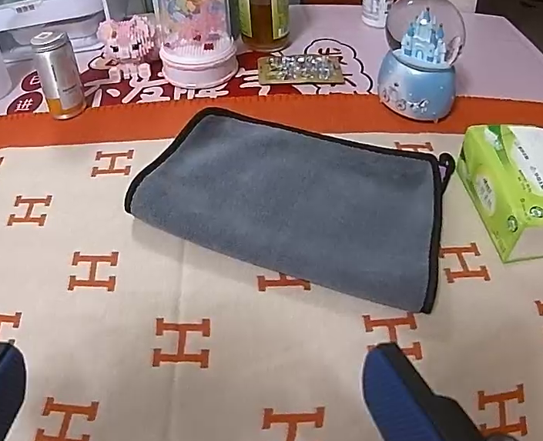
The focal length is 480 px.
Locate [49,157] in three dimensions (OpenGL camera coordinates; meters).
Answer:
(-0.265, 0.077, -0.520)

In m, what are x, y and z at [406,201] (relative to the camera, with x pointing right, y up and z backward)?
(0.136, 0.019, -0.460)

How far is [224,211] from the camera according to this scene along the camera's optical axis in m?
0.45

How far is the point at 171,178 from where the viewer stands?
1.528ft

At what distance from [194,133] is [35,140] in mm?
216

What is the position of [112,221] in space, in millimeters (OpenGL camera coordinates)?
(-160, -1, -456)

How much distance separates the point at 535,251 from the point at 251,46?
1.570ft

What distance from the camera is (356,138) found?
21.36 inches

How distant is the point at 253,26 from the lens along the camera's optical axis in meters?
0.64

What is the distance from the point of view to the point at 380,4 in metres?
0.70

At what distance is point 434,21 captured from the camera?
1.625 feet

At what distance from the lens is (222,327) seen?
38.3 centimetres

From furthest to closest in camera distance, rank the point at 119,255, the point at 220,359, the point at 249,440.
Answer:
1. the point at 119,255
2. the point at 220,359
3. the point at 249,440

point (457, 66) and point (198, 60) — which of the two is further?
point (457, 66)

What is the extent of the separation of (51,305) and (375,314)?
0.29m

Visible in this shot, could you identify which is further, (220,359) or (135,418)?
(220,359)

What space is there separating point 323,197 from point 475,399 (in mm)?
239

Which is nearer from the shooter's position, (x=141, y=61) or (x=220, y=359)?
(x=220, y=359)

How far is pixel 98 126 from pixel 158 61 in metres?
0.16

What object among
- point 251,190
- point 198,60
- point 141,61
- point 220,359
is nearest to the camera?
point 220,359

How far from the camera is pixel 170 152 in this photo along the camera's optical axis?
1.625 ft

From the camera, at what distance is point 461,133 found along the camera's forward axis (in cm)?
55.4

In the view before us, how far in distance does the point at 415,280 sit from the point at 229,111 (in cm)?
29.2
